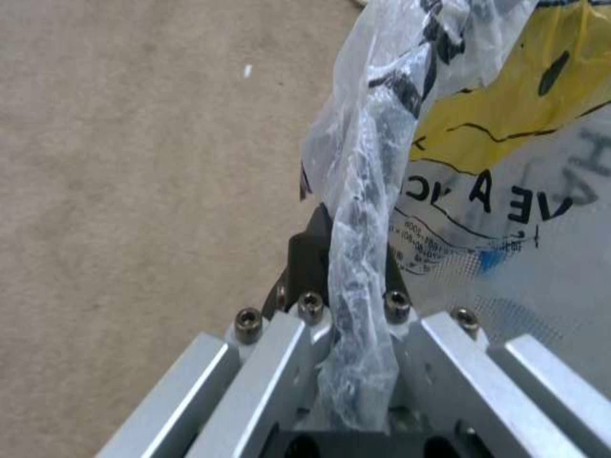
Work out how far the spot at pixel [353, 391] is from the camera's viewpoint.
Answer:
~3.6 in.
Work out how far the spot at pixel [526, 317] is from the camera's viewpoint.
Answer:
~8.0 in.
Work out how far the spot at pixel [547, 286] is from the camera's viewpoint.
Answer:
~7.6 in.
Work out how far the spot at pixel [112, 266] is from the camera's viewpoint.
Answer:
~16.6 in.
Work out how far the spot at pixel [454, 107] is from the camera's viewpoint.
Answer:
~6.6 in.
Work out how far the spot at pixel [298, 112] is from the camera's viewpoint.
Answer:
~22.3 in.
